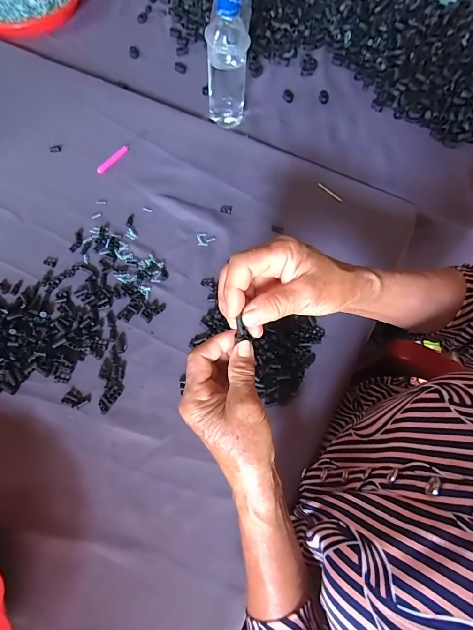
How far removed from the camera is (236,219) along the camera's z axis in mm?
514

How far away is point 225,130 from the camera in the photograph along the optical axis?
1.967 ft

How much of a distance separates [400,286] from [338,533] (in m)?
0.216

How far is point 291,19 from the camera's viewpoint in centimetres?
73.0

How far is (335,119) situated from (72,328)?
0.582 m

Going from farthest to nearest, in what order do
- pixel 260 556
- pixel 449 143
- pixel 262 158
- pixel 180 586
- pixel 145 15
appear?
pixel 145 15
pixel 449 143
pixel 262 158
pixel 180 586
pixel 260 556

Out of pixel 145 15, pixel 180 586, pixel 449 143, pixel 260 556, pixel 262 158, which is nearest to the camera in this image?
pixel 260 556

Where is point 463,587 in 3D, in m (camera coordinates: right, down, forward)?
(0.109, 0.133, 0.158)

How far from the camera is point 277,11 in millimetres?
734

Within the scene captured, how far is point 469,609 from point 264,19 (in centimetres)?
91.8

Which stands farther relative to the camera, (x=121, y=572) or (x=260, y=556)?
(x=121, y=572)

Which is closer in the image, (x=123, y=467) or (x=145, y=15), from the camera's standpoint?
(x=123, y=467)

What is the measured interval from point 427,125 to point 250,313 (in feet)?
1.961

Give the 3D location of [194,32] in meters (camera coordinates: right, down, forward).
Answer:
(-0.090, -0.568, 0.733)

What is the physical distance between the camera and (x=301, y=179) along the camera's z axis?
0.554 metres

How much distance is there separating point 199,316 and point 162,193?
0.699 ft

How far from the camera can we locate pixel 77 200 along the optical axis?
0.515 metres

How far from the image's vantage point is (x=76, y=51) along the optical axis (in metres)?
0.677

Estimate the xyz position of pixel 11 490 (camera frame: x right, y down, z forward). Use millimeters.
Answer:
(-243, 191, 341)

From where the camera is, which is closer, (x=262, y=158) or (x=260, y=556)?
(x=260, y=556)

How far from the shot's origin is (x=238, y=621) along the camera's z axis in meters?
0.304

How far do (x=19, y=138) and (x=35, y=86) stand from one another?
0.368ft

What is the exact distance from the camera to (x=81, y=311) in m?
0.432
